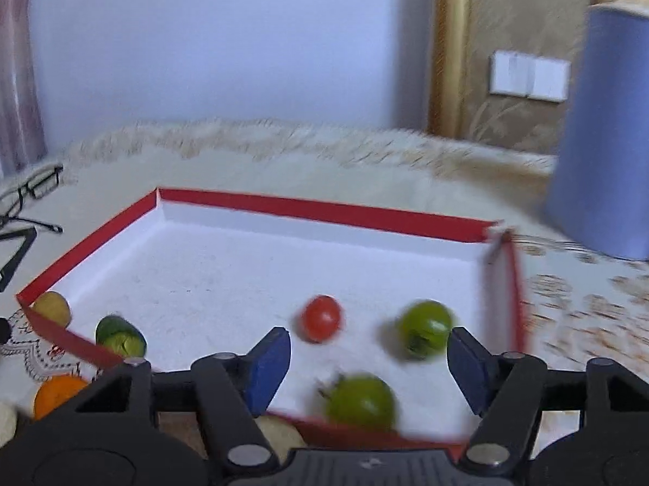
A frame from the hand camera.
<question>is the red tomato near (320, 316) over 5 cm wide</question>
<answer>No</answer>
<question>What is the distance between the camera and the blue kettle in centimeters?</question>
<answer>30.9 cm from the camera.</answer>
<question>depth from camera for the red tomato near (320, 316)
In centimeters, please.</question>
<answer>Maybe 23.1 cm.</answer>
